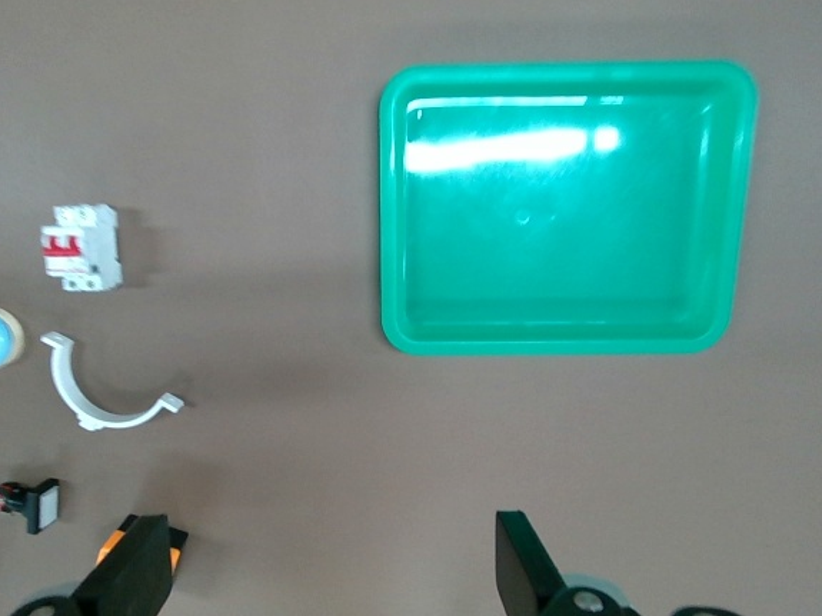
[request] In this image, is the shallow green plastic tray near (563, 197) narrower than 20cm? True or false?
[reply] false
